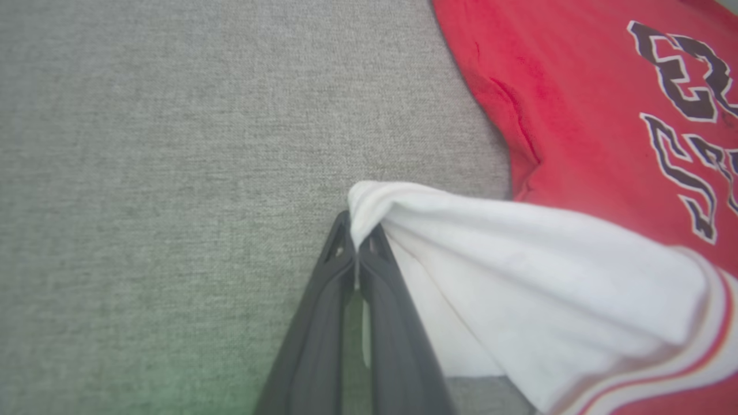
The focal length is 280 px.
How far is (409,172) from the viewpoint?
116 millimetres

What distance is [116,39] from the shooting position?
0.401 ft

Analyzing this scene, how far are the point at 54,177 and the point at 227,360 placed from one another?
0.301 ft

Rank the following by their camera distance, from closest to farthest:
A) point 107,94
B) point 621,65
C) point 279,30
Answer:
1. point 107,94
2. point 279,30
3. point 621,65

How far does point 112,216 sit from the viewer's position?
0.09 m

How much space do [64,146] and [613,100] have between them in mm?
256

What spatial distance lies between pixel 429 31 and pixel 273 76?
0.09 meters

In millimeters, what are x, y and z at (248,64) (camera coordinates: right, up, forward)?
(-54, 59, 125)

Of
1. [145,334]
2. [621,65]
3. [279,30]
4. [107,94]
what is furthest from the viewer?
[621,65]

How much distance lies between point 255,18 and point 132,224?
0.11 meters

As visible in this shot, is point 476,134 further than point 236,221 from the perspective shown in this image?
Yes

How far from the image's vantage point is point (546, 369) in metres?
0.09

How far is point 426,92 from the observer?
0.13 m

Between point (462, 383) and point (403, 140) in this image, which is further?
point (403, 140)

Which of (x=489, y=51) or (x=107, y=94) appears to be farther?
(x=489, y=51)

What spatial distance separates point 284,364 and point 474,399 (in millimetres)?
75

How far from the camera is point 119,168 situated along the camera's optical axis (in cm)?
10.0

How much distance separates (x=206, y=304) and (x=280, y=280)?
0.02m

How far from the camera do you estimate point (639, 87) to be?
0.16 m

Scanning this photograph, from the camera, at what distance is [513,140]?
125 mm

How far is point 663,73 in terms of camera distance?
0.17m

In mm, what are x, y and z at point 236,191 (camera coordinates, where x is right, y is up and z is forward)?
(-49, 3, 103)

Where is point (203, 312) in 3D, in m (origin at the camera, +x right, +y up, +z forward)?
(-0.053, -0.037, 0.089)
